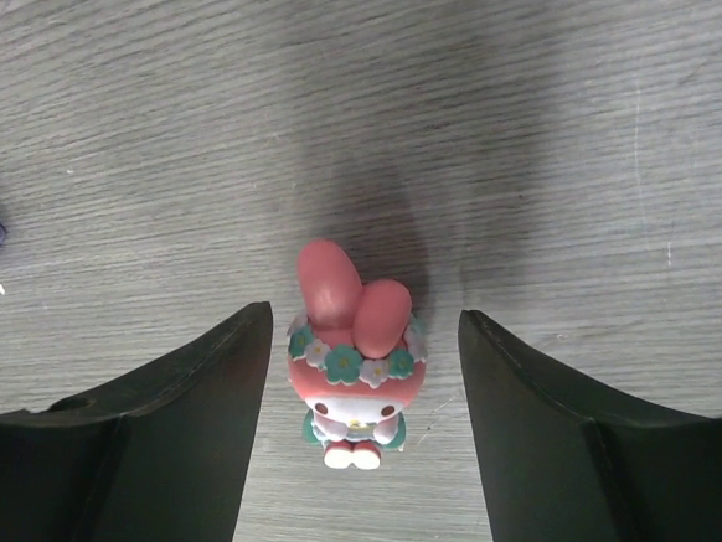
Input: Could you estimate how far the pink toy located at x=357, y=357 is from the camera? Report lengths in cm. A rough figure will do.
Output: approximately 13 cm
